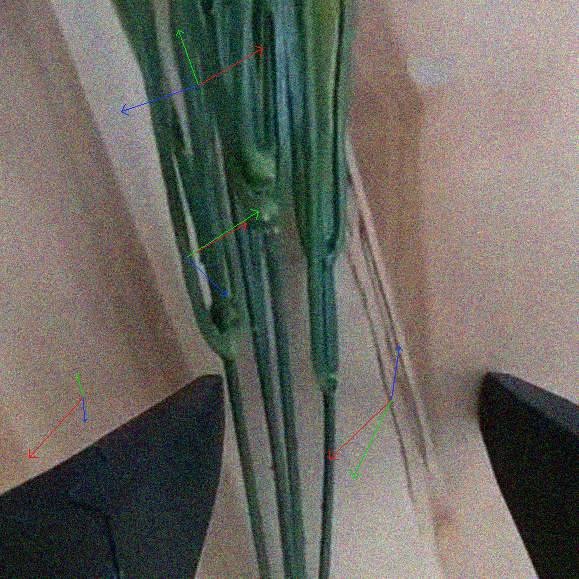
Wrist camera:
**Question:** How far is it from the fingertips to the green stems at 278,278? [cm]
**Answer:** 3.0

